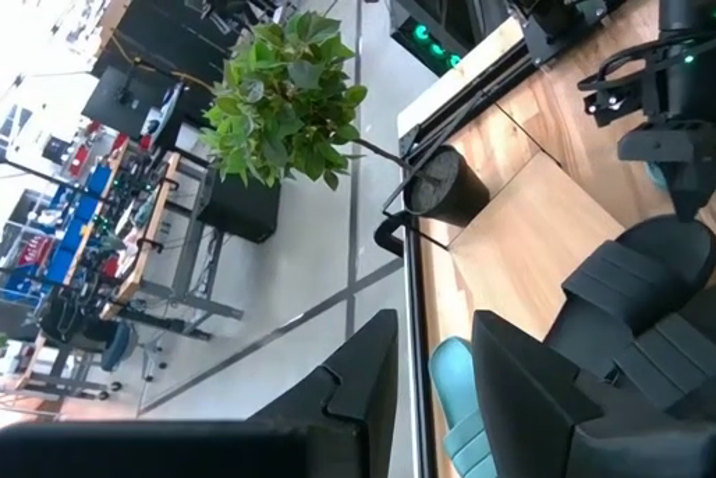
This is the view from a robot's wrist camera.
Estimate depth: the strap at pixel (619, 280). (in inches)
16.3 inches
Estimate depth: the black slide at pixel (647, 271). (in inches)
15.7 inches
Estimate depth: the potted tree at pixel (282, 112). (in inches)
19.1 inches
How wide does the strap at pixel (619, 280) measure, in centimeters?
6.3 centimeters
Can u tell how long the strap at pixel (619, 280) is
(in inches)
3.6 inches
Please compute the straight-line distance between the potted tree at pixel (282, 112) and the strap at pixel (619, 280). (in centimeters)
38.1 centimeters
